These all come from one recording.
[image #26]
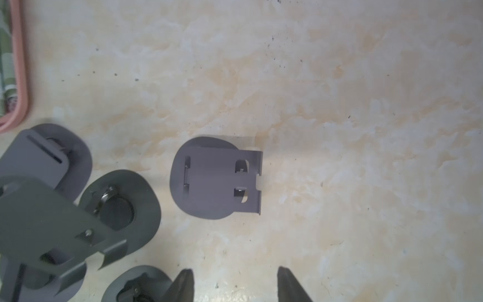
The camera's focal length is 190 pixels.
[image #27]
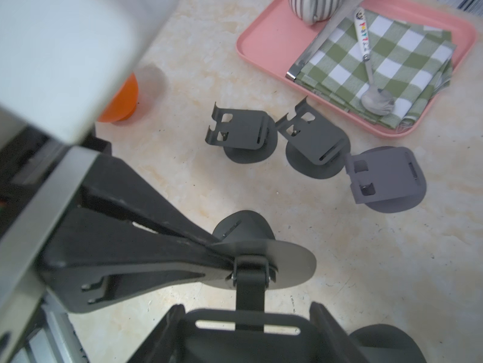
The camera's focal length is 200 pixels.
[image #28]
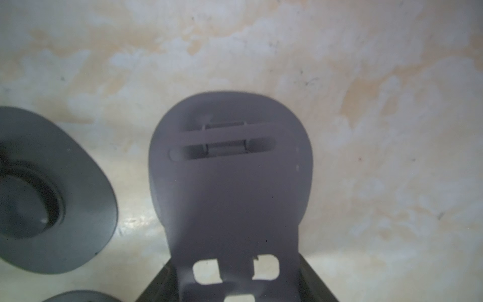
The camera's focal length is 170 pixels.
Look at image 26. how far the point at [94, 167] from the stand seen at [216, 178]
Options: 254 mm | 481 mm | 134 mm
134 mm
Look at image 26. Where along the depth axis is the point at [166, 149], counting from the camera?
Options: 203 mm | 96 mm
203 mm
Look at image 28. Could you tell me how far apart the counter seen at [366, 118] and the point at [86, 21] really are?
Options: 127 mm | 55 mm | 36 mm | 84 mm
127 mm
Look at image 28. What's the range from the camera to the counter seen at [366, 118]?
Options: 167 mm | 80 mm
80 mm
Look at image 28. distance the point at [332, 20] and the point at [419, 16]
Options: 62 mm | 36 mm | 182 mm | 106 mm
36 mm
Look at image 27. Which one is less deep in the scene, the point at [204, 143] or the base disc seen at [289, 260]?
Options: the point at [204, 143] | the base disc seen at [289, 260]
the base disc seen at [289, 260]
